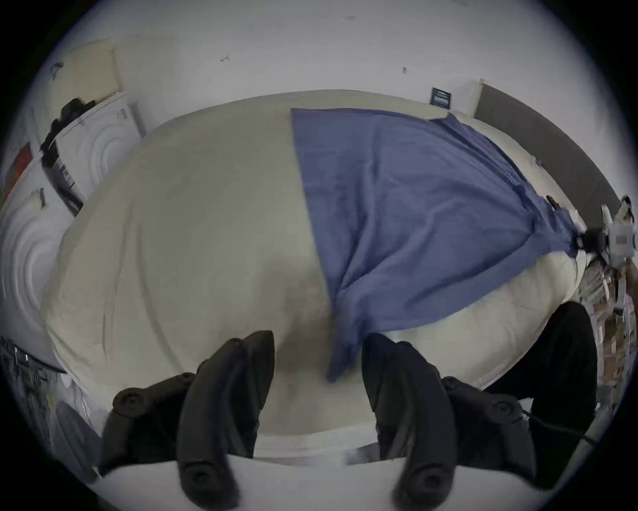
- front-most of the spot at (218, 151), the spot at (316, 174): The spot at (316, 174)
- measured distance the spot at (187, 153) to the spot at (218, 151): 0.100m
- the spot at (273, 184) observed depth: 0.215m
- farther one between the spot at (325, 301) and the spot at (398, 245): The spot at (398, 245)
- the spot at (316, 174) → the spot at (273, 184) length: 0.055m
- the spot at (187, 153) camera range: 0.291m
